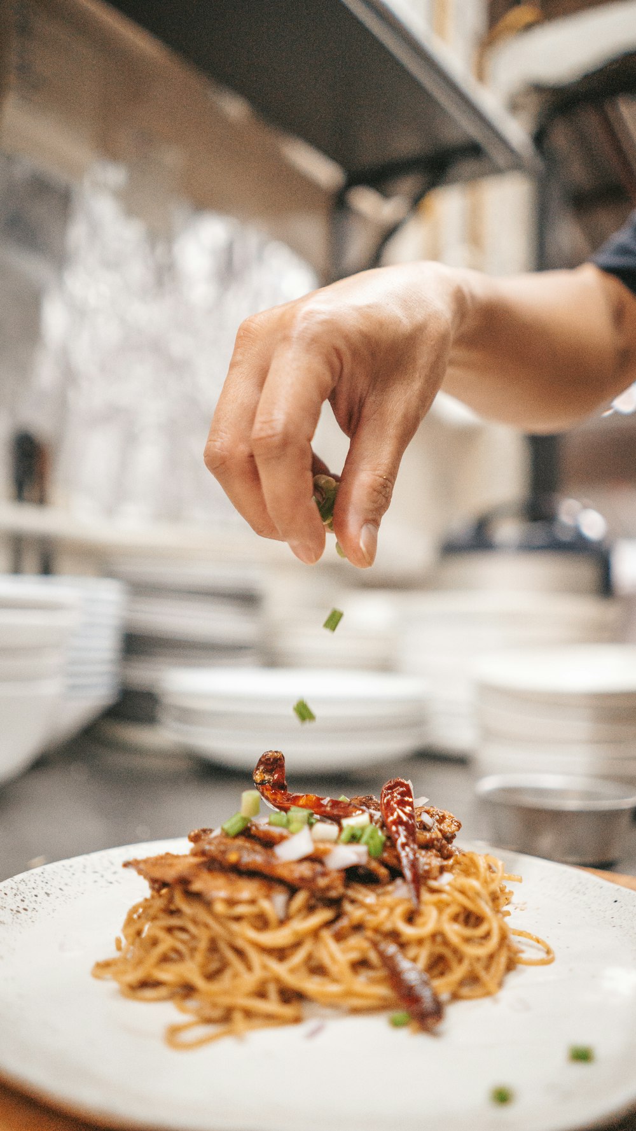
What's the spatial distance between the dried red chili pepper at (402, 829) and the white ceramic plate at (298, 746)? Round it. 0.36 m
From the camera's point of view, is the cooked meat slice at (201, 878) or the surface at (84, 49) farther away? the surface at (84, 49)
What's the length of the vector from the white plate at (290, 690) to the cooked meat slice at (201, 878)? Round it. 0.44 m
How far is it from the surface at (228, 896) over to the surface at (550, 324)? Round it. 0.52 m
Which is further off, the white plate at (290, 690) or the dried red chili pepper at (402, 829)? the white plate
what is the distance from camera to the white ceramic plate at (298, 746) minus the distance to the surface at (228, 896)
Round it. 0.39 m
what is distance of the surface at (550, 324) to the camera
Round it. 0.79 m
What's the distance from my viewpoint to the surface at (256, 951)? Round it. 0.44 m
